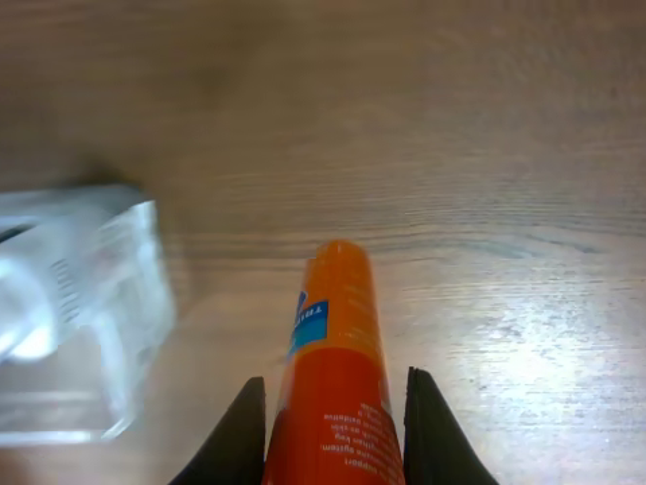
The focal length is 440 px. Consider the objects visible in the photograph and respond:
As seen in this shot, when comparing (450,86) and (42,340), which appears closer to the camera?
(42,340)

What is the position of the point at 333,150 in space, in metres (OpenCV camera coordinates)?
(0.006, -0.058, 0.277)

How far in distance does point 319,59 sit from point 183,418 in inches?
11.66

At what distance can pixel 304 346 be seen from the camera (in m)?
0.108

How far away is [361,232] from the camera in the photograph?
29.5cm

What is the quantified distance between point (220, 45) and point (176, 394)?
0.867 feet

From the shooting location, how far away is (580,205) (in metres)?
0.282

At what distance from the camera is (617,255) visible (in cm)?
29.3

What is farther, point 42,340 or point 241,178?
point 241,178

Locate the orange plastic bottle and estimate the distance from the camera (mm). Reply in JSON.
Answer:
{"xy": [337, 324], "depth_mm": 113}

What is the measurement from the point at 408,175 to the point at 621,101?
130mm

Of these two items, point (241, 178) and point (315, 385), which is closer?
point (315, 385)

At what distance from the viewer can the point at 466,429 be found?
346mm

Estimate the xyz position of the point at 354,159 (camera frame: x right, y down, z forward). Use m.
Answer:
(0.020, -0.053, 0.278)

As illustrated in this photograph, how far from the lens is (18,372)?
27.0cm

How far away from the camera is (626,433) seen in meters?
0.343

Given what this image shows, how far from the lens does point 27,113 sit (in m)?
0.277

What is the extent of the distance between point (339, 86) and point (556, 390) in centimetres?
27.2
